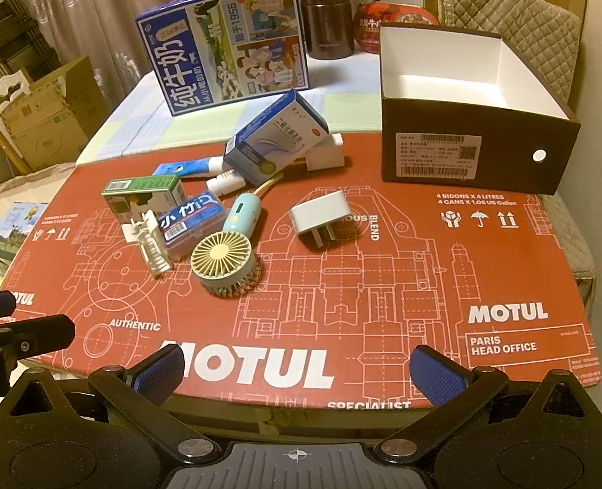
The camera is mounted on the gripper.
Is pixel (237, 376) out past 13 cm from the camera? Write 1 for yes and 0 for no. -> 1
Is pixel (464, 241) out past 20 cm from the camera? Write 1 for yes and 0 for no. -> 1
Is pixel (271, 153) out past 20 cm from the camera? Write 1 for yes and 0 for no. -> 1
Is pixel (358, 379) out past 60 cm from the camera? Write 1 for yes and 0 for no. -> 0
